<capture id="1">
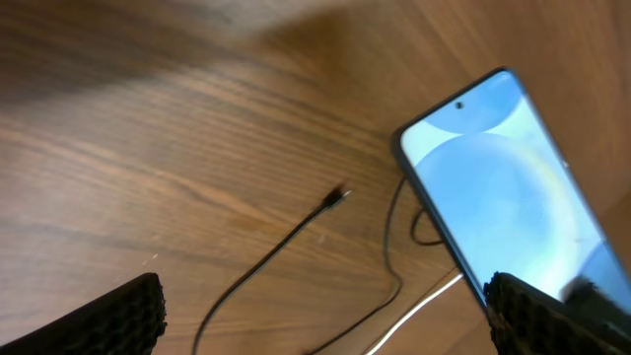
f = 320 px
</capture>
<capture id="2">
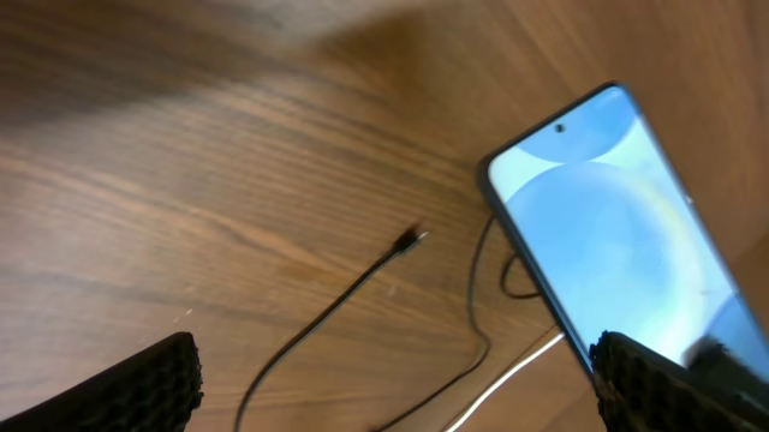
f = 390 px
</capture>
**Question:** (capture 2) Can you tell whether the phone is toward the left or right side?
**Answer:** right

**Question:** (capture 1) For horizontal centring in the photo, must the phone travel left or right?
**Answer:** left

